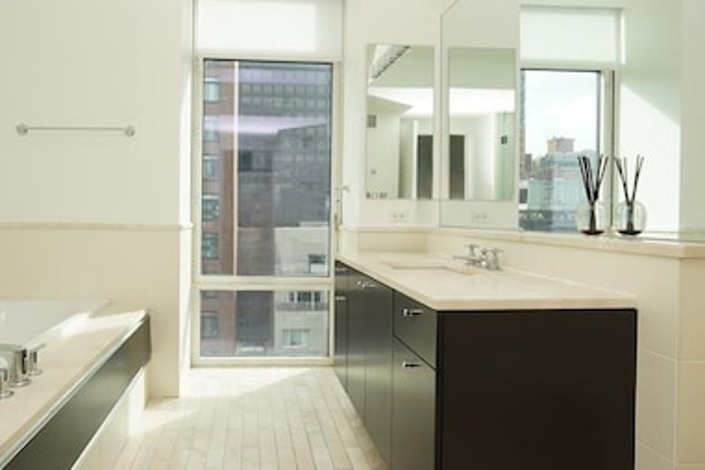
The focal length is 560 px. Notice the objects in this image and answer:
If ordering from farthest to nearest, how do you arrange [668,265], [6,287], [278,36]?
[278,36] → [6,287] → [668,265]

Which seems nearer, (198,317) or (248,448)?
(248,448)

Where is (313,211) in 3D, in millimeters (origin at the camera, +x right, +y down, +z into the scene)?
(-284, -162, 3817)

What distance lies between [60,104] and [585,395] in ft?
9.24

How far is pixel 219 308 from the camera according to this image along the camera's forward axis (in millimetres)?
3709

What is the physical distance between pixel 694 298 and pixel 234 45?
2982 mm

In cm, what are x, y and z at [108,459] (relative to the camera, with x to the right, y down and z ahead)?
(-96, 88, 211)

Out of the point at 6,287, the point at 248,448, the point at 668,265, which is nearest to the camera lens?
the point at 668,265

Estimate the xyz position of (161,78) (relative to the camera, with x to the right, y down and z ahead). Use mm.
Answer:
(-1063, -868, 2952)

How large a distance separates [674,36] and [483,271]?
105cm

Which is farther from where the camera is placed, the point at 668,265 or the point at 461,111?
the point at 461,111

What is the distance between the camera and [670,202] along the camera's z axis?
160 centimetres

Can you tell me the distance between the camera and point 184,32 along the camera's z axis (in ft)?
10.1

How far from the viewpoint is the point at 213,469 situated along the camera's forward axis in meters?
2.21

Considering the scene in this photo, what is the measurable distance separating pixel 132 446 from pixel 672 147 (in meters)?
2.30

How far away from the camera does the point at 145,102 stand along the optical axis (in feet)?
9.70

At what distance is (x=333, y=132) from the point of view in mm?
3827

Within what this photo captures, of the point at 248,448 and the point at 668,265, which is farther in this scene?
the point at 248,448

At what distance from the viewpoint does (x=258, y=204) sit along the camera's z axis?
375 centimetres

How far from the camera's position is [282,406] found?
9.72ft

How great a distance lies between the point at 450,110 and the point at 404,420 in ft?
5.86

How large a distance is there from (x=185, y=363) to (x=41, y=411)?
6.71 ft

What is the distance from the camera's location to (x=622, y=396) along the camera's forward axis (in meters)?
1.57
